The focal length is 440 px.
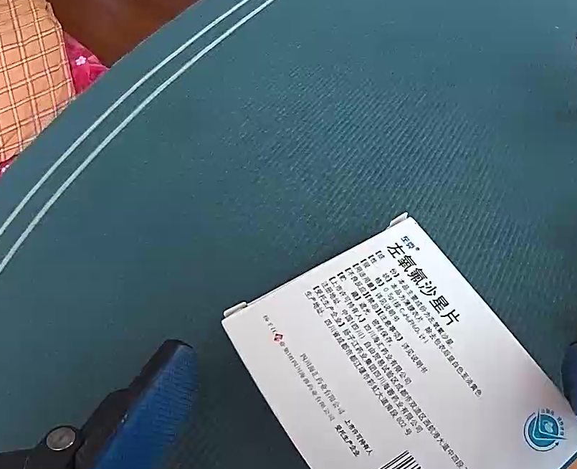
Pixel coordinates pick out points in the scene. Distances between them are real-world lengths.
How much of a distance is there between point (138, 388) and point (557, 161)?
174 millimetres

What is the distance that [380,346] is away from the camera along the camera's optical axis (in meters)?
0.126

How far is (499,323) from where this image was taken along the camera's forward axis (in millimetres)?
125

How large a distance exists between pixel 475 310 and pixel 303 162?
8.5 cm

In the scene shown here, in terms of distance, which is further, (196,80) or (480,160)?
(196,80)

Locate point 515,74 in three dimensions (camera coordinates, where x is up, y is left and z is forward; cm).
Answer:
(8.2, -11.3, 19.2)

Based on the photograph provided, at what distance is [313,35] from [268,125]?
7.2 cm

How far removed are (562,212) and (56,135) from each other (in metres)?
0.230

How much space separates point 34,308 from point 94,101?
0.362 ft

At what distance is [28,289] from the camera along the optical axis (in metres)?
0.149

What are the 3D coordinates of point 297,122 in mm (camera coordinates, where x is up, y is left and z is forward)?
(47, -3, 182)

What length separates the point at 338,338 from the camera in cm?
12.9

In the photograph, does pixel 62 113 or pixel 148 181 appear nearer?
pixel 148 181

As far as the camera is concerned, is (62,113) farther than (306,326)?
Yes

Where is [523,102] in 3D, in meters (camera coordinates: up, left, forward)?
(0.062, -0.109, 0.180)

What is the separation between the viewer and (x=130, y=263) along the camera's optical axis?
151 millimetres

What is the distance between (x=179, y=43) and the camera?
22.4 cm

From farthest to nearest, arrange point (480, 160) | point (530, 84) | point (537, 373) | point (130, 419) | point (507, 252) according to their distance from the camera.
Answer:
1. point (530, 84)
2. point (480, 160)
3. point (507, 252)
4. point (537, 373)
5. point (130, 419)

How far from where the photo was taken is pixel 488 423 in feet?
0.356

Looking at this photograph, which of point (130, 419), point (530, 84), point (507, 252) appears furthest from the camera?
point (530, 84)

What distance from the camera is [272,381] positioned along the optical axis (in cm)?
12.3

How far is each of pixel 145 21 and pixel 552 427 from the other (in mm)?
1995

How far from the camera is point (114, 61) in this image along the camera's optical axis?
60.92 inches
